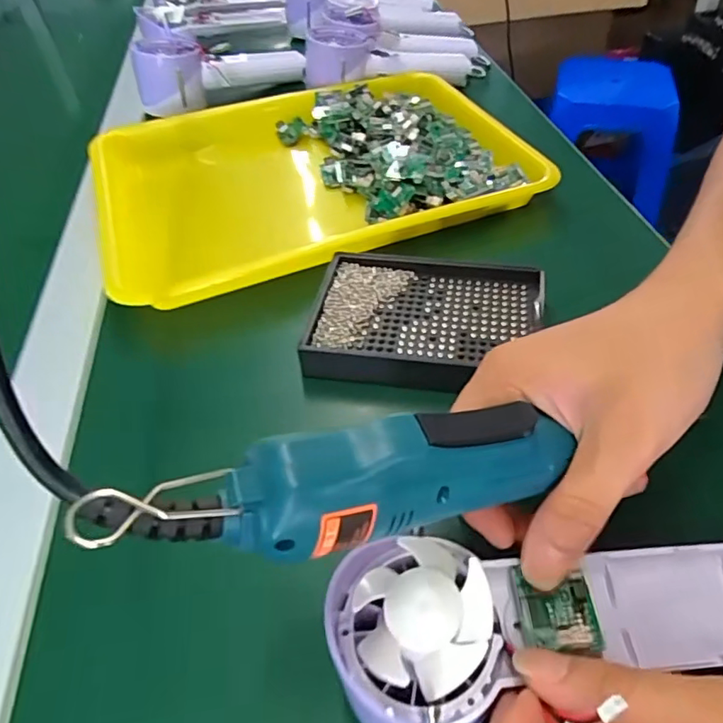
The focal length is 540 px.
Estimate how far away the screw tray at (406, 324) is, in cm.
33.3
